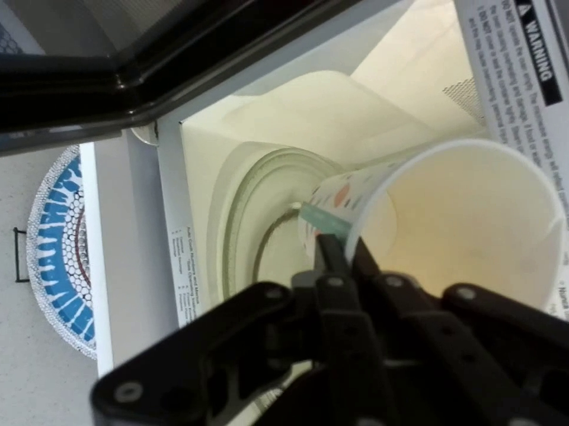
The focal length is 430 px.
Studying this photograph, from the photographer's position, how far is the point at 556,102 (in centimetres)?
18.5

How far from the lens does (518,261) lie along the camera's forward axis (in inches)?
7.88

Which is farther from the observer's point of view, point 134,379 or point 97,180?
point 97,180

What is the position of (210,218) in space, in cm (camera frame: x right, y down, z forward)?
(-5.6, 0.4, 32.4)

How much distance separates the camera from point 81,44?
0.819ft

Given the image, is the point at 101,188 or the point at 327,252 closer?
the point at 327,252

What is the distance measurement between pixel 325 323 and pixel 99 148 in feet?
0.895

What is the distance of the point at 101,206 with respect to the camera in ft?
1.010

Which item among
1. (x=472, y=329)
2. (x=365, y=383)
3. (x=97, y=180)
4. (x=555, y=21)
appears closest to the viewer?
(x=365, y=383)

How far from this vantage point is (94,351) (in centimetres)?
70.0

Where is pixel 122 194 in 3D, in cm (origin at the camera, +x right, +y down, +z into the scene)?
(-12.3, -1.4, 32.3)

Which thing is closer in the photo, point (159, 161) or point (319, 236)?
point (319, 236)

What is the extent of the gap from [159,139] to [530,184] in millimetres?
257

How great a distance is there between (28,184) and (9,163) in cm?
4.9

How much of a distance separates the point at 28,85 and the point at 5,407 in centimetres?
64.4

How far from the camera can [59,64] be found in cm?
25.2

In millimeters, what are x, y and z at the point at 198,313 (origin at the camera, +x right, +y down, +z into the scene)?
(-61, 71, 302)

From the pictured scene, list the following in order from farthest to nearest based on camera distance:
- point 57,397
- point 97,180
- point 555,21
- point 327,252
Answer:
point 57,397, point 97,180, point 555,21, point 327,252

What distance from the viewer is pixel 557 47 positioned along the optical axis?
0.186 meters

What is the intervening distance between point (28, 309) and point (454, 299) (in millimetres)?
796

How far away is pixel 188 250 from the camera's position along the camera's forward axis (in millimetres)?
313

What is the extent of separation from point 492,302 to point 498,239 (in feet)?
0.327

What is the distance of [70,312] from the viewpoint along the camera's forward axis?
720 millimetres
